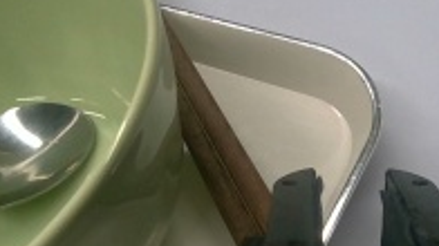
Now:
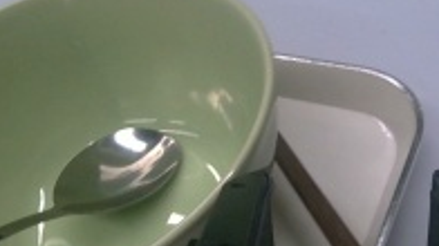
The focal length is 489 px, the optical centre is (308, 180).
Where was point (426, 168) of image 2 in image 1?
[382, 167]
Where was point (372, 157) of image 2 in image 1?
[322, 156]
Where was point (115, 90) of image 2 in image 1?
[18, 57]
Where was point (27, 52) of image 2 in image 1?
out of view
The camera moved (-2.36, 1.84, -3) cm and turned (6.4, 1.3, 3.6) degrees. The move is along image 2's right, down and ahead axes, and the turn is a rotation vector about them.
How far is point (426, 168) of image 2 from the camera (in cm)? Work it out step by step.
Same point in image 1: (382, 167)
Lens distortion: small
Without the rotation = (382, 167) rotated by (-6.4, -1.3, -3.6) degrees = (372, 217)
Shift in x = 372 − 426 = -54 px
Pixels from centre = 372 − 308 = 64 px
Depth = (focal length × move right − pixels from centre × move ahead) ÷ shift = (489 × (-2.36) − 64 × (-3)) ÷ (-54) = (-1154.04 − (-192)) ÷ (-54) = -962.04 ÷ (-54) = 17.8 cm
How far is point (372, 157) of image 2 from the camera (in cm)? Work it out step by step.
Same point in image 1: (322, 156)
Lens distortion: small
Without the rotation = (322, 156) rotated by (-6.4, -1.3, -3.6) degrees = (311, 210)
Shift in x = 311 − 372 = -61 px
Pixels from centre = 311 − 308 = 3 px
Depth = (focal length × move right − pixels from centre × move ahead) ÷ shift = (489 × (-2.36) − 3 × (-3)) ÷ (-61) = (-1154.04 − (-9)) ÷ (-61) = -1145.04 ÷ (-61) = 18.8 cm
